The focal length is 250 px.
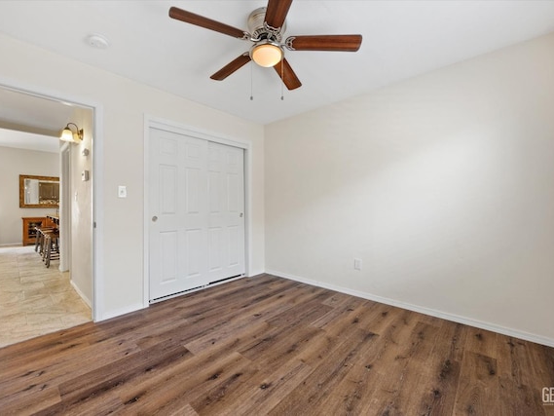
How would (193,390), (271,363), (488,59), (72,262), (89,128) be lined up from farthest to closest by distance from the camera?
1. (72,262)
2. (89,128)
3. (488,59)
4. (271,363)
5. (193,390)

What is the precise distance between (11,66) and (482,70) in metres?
3.93

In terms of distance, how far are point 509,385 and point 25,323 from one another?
383 centimetres

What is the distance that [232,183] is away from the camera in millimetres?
3718

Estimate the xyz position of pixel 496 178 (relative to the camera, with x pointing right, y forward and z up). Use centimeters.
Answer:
(189, 224, 25)

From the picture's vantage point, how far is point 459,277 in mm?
2419

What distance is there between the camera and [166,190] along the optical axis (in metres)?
2.93

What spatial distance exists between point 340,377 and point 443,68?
285 cm

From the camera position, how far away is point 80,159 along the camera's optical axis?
3.05 m

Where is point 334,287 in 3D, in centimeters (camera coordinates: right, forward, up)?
(73, 327, -103)

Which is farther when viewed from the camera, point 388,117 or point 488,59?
point 388,117

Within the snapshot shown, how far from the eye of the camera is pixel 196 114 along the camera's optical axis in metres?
3.13

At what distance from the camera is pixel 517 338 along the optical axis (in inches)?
84.5

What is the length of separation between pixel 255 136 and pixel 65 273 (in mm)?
3784

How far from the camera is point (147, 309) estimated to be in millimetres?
2616

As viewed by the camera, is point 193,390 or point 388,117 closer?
point 193,390

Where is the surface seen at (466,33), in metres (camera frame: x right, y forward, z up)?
(1.47, 2.00, 1.36)

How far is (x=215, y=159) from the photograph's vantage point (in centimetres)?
346

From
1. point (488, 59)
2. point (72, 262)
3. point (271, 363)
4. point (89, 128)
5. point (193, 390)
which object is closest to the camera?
point (193, 390)

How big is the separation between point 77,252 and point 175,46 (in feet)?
9.19

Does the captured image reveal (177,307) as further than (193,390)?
Yes

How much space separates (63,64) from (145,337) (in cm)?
246

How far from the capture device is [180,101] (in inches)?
117
